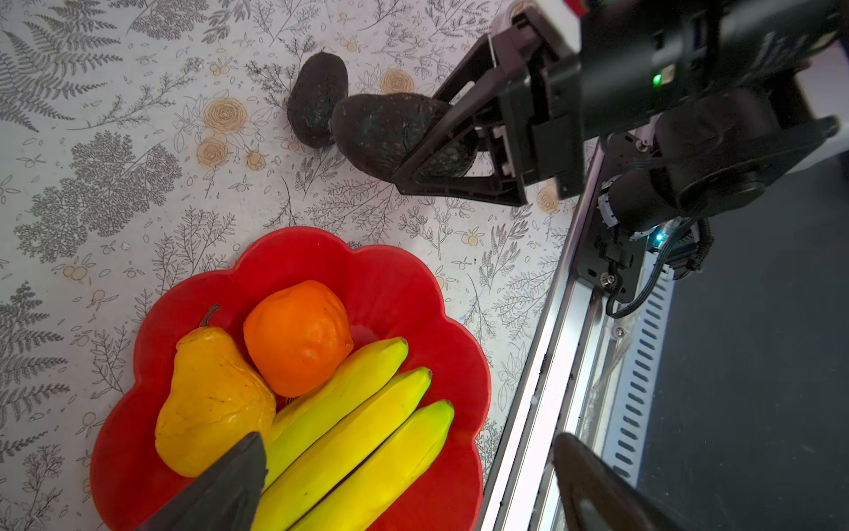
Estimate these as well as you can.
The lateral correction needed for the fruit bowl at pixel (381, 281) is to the left.
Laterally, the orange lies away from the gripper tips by 7.6 cm to the left.
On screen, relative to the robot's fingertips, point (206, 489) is lower.
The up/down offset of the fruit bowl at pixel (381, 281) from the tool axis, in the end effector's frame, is 2.9 cm down.
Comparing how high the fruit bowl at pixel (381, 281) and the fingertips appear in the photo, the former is higher.
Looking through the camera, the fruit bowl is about 24.8 cm away.
